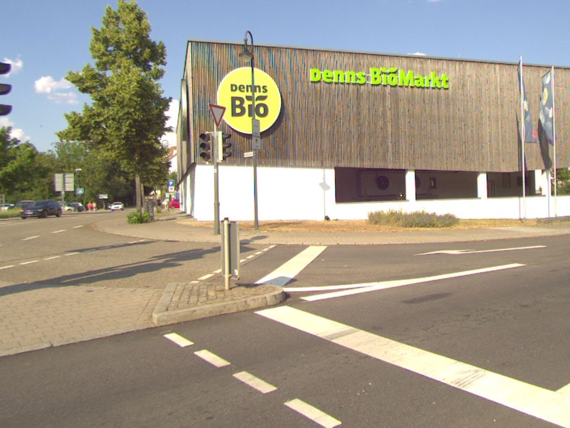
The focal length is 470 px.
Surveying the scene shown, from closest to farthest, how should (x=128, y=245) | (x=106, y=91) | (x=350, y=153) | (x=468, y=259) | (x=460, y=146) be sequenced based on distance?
(x=468, y=259)
(x=128, y=245)
(x=106, y=91)
(x=350, y=153)
(x=460, y=146)

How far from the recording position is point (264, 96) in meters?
22.1

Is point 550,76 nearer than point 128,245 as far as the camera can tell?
No

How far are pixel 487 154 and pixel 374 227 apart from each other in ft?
37.5

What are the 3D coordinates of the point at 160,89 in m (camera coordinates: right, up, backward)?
(-5.27, 5.09, -20.33)

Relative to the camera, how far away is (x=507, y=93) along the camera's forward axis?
85.3 feet

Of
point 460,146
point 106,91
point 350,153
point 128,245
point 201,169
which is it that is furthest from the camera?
point 460,146

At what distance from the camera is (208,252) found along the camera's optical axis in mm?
11599

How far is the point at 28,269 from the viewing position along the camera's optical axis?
368 inches

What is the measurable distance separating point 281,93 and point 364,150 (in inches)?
199

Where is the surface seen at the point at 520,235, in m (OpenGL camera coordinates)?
(7.89, -0.70, -15.36)

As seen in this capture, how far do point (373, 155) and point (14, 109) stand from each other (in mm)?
18740

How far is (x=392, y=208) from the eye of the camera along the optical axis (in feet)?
79.9

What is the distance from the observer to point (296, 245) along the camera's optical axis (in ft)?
42.9

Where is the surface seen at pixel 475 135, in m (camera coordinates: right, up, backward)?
(10.54, 4.16, -25.32)

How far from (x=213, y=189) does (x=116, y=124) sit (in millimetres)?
4908

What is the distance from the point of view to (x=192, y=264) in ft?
32.0

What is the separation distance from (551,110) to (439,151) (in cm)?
629

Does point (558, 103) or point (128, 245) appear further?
point (558, 103)

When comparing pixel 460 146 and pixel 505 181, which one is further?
pixel 505 181

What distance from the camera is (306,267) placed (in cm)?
932

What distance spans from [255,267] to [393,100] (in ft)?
56.8

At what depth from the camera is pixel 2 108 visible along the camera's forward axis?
7.06 metres
